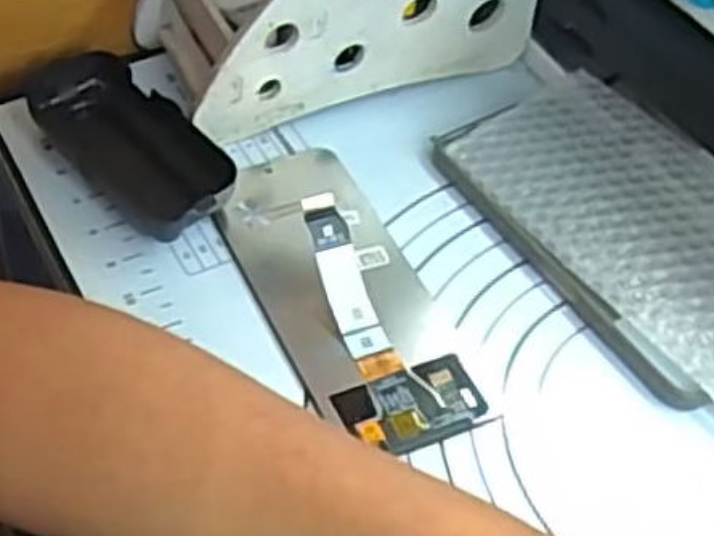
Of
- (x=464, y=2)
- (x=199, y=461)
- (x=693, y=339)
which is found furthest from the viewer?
(x=464, y=2)

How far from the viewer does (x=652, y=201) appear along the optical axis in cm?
46.6

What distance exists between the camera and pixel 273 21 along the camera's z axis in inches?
16.87

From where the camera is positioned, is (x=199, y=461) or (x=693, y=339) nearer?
(x=199, y=461)

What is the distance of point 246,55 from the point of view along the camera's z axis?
43.6 centimetres

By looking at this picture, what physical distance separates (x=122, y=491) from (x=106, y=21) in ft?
0.841

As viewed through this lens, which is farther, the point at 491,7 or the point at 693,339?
the point at 491,7

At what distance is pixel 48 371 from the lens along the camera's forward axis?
316 millimetres

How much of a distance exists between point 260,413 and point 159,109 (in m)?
0.194

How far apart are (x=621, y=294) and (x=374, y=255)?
0.102 meters

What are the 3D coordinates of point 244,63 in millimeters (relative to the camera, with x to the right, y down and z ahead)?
(-50, -91, 440)

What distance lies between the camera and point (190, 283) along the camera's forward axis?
1.406 ft

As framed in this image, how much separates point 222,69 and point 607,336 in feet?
0.650

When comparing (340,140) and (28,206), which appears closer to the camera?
(28,206)

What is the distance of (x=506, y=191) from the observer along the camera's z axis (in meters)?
0.471

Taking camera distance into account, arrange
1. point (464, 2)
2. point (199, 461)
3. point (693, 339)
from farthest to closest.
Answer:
1. point (464, 2)
2. point (693, 339)
3. point (199, 461)

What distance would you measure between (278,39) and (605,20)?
0.151 metres

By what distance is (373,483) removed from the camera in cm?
30.7

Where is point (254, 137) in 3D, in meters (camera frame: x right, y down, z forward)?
(-0.051, -0.063, 0.482)

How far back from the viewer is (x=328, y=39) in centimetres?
45.7

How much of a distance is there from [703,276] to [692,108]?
0.091 meters

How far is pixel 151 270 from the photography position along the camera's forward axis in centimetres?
42.6

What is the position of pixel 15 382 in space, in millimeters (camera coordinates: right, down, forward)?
(-112, 38, 315)
